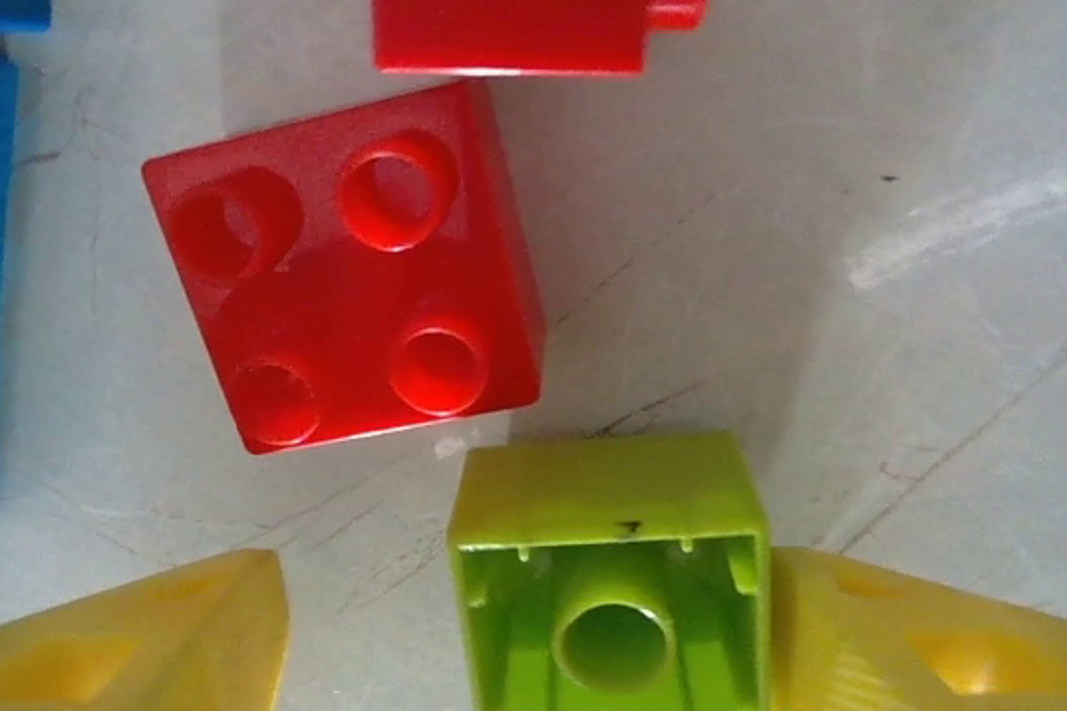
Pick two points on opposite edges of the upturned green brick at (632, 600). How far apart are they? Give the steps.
Actual size: about 3.2 cm
Endpoints: (459, 600), (767, 600)
Apparent size = 767 - 459 = 308 px
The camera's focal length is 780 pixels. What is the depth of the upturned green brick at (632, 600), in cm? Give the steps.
Depth = focal length * actual size / apparent size = 780 * 3.2 / 308 = 8.1 cm
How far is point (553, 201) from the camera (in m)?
0.089
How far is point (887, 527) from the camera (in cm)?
9.9
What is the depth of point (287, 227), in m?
0.069
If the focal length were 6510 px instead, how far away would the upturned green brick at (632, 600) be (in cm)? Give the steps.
Depth = focal length * actual size / apparent size = 6510 * 3.2 / 308 = 67.6 cm
